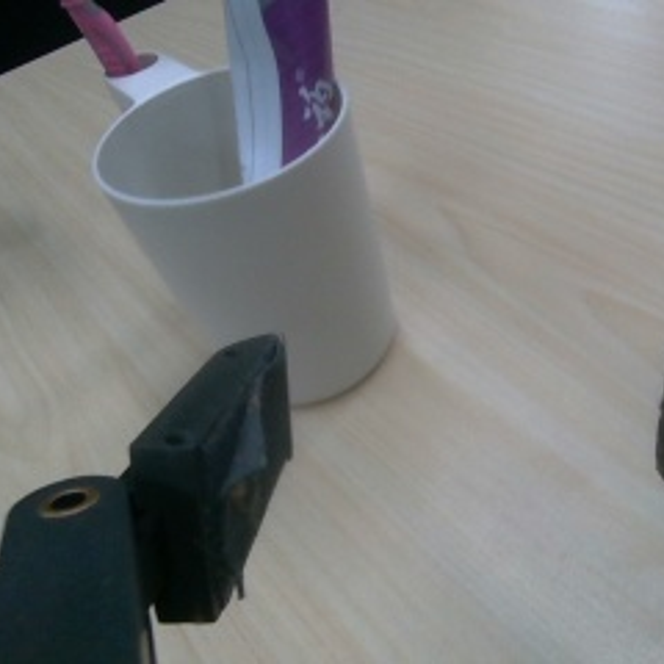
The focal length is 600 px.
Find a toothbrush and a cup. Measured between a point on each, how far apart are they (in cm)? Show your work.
Toothbrush: at (109, 40), depth ≈ 20.1 cm
Cup: at (250, 250), depth ≈ 16.1 cm
Difference in the image plane ≈ 9.7 cm
Depth difference = 20.1 − 16.1 = 4.0 cm
Distance = √(difference in the image plane² + depth difference²) = √(9.7² + 4.0²) = 10.5 cm
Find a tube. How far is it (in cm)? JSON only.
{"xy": [286, 84], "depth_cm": 17.4}
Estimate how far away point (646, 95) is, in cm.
32.7
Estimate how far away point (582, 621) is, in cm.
16.2
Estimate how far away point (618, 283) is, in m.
0.240
